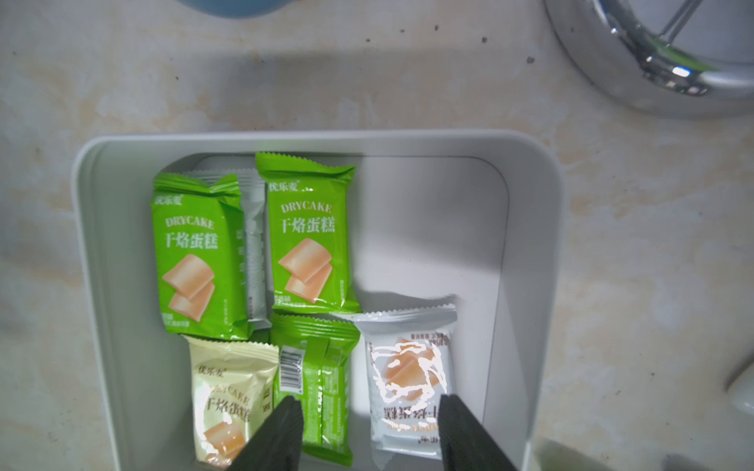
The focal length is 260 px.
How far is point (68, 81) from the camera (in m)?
0.168
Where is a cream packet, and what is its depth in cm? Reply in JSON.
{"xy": [234, 368], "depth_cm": 14.2}
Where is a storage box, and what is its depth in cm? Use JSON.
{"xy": [456, 200], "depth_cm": 13.8}
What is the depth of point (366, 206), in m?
0.146
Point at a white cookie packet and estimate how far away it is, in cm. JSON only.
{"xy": [407, 337], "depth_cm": 14.1}
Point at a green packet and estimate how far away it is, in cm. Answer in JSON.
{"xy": [307, 187], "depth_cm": 12.8}
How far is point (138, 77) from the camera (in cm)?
15.9
